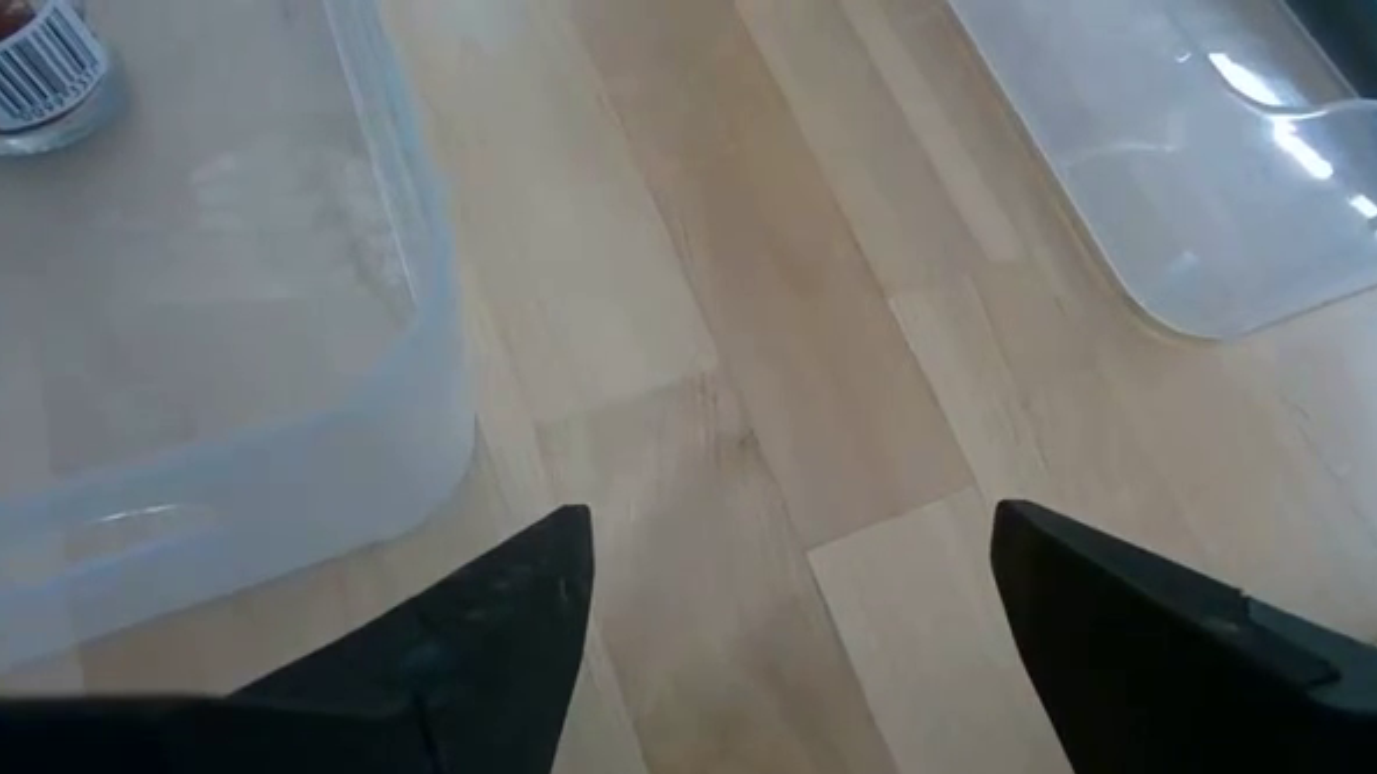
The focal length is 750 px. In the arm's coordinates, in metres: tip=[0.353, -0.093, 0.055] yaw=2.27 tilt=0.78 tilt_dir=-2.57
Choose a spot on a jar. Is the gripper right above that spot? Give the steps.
Jar: pixel (47, 89)
Spot straight below the gripper: (728, 611)
Gap right in the image ≈ -0.155 m
Gap up in the image ≈ 0.105 m
Image right, in the arm's axes = (cos(yaw), sin(yaw)) = (cos(2.27), sin(2.27)) = (-0.644, 0.765)
Image up, in the arm's axes = (-sin(yaw), cos(yaw)) = (-0.765, -0.644)
Move = gap right · image right + gap up · image up = -0.155 · (-0.644, 0.765) + 0.105 · (-0.765, -0.644) = (0.019, -0.186) m
New position = tip + move = (0.353, -0.093) + (0.019, -0.186) = (0.372, -0.279) m
Length of the move = √(0.019² + (-0.186)²) = 0.187 m
Lined up (within 0.02 m)? 0.187 ≥ 0.02, so no
